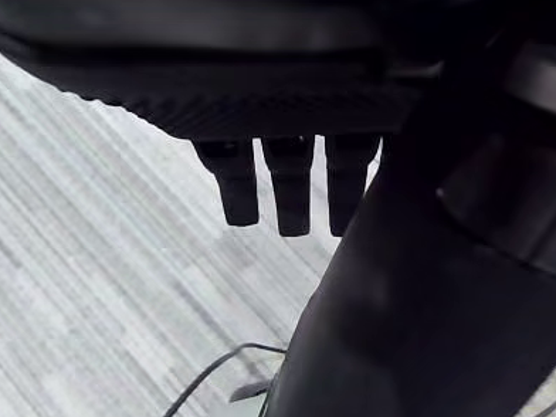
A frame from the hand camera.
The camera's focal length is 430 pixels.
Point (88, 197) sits 28.7 in from the camera.
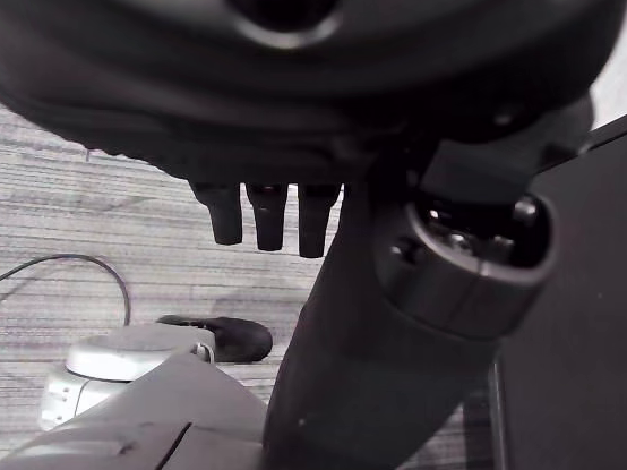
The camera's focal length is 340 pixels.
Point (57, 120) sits 2.4 in from the camera.
